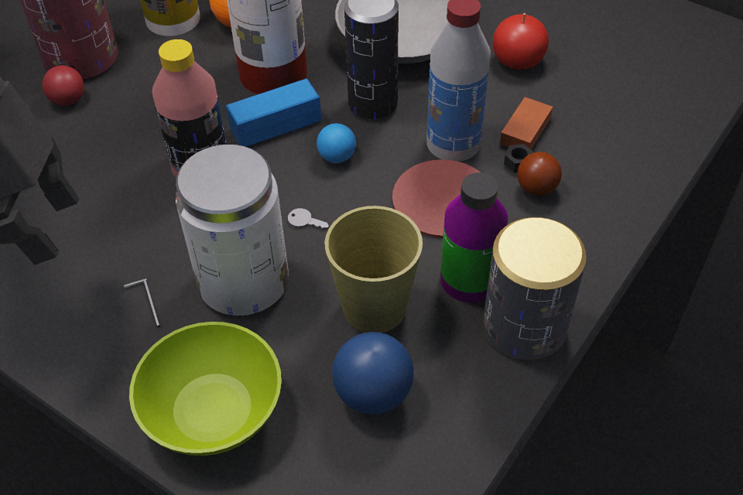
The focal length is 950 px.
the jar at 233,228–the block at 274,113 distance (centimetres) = 25
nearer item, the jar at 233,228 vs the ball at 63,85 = jar
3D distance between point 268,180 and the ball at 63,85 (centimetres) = 36
